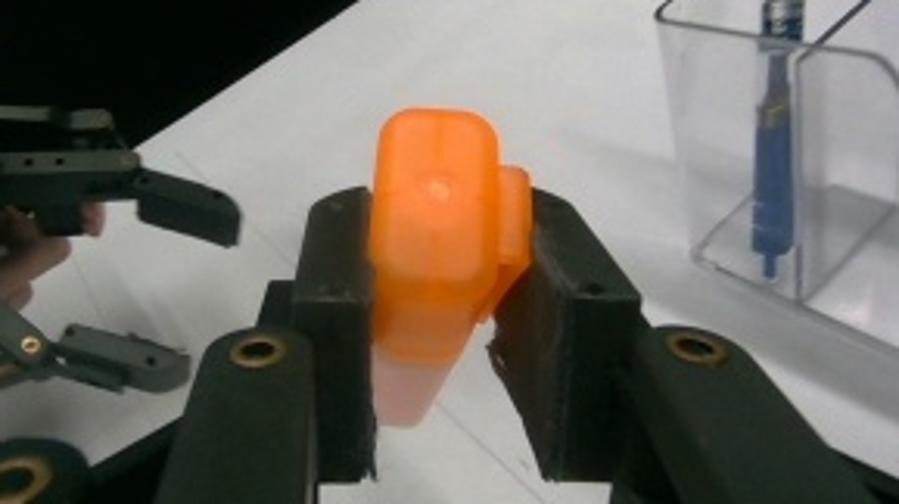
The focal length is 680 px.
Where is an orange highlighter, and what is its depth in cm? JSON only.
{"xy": [452, 200], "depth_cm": 8.4}
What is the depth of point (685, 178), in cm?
22.7
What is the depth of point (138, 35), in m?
1.058
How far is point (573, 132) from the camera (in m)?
0.333
